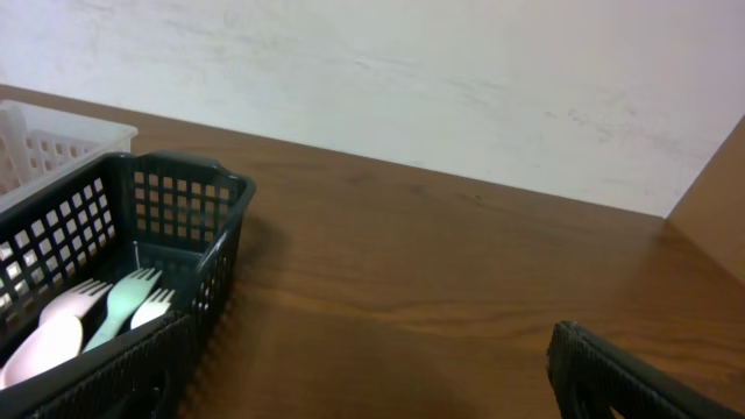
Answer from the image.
| the green basket at column 175, row 199 lateral side | Left |
| depth reading for the green basket at column 175, row 199 | 32.1 cm |
